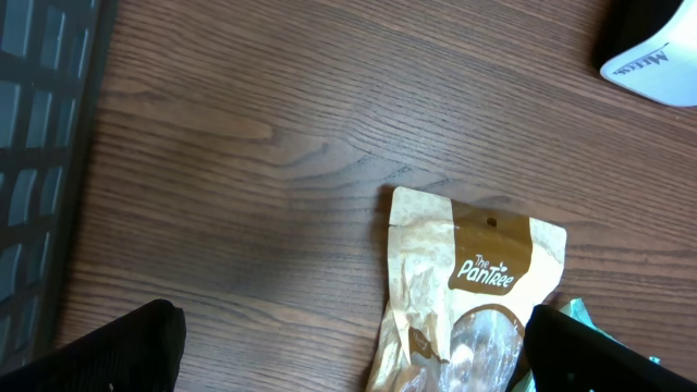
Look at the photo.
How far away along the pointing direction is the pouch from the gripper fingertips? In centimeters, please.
Around 12 cm forward.
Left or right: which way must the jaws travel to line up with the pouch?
Right, judging by the image.
